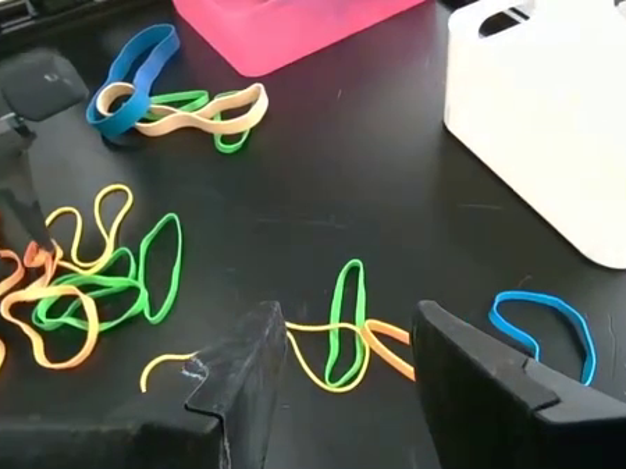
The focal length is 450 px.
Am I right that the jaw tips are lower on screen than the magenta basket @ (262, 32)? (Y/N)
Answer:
Y.
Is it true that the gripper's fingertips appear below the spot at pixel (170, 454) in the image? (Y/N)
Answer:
N.
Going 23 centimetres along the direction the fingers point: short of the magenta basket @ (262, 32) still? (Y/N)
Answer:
Y
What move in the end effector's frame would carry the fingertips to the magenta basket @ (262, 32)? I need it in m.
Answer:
It's 0.052 metres left, 0.091 metres up and 0.318 metres forward in the gripper's frame.
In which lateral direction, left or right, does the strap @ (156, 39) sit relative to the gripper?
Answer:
That's left.
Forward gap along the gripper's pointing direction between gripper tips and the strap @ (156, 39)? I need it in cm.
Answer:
Roughly 39.1 centimetres.
